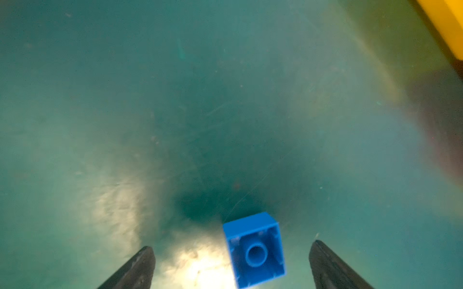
The blue brick at 253,236 closer than 7 mm to the fingertips?
Nope.
